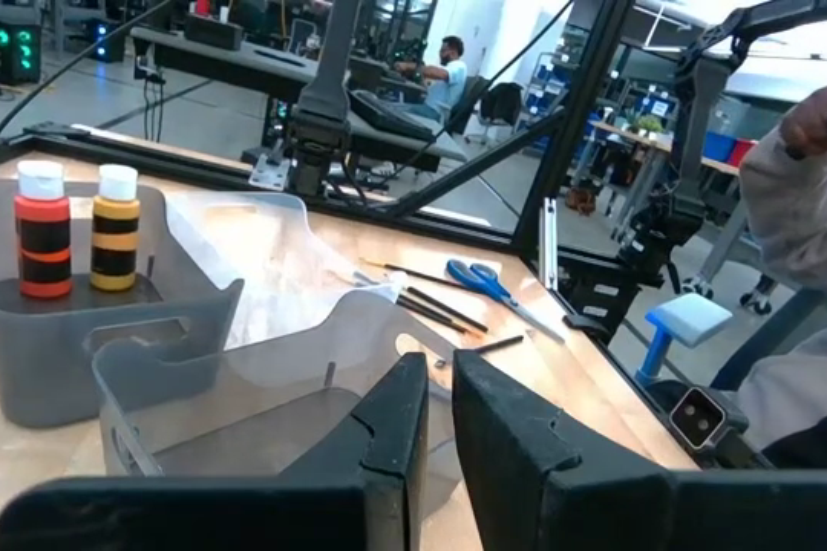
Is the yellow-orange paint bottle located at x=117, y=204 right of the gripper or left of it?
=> left
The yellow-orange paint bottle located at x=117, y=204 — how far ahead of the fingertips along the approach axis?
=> 29.6 cm
